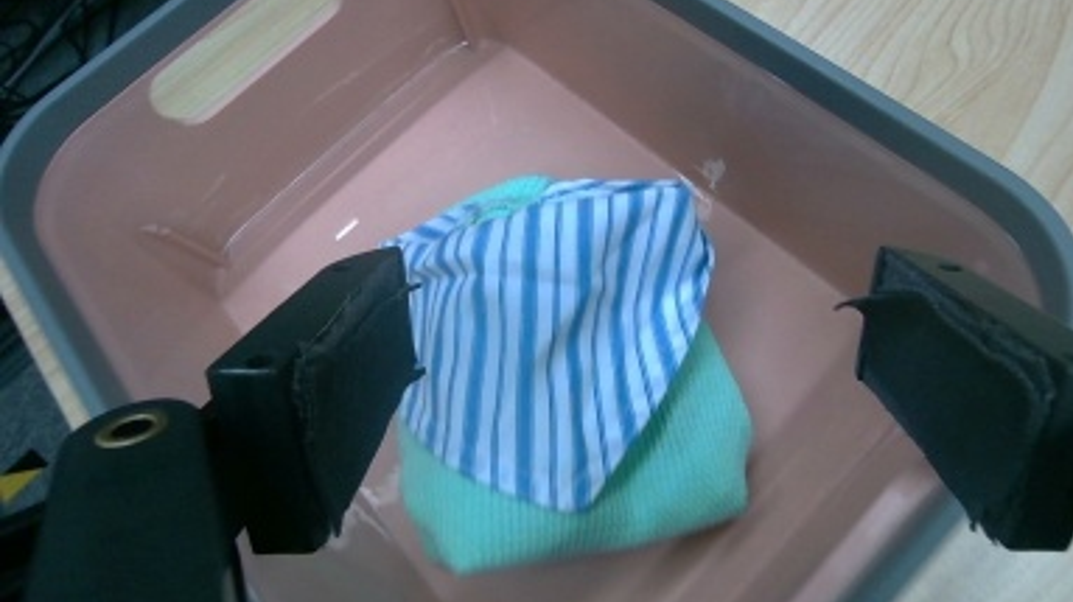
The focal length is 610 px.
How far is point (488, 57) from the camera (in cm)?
28.3
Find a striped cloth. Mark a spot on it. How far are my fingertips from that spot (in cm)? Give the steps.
Where the fingertips would meet: at (649, 326), depth ≈ 11.2 cm
Striped cloth: at (558, 298), depth ≈ 17.6 cm
Ahead = object depth - fingertip depth = 17.6 - 11.2 = 6.4 cm
Right of the fingertips ≈ -2.0 cm
Down from the fingertips ≈ -0.4 cm
Total distance = sqrt(ahead^2 + right^2 + down^2) = sqrt(6.4^2 + (-2.0)^2 + (-0.4)^2) = 6.7 cm
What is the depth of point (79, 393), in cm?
15.6
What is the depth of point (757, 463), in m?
0.203
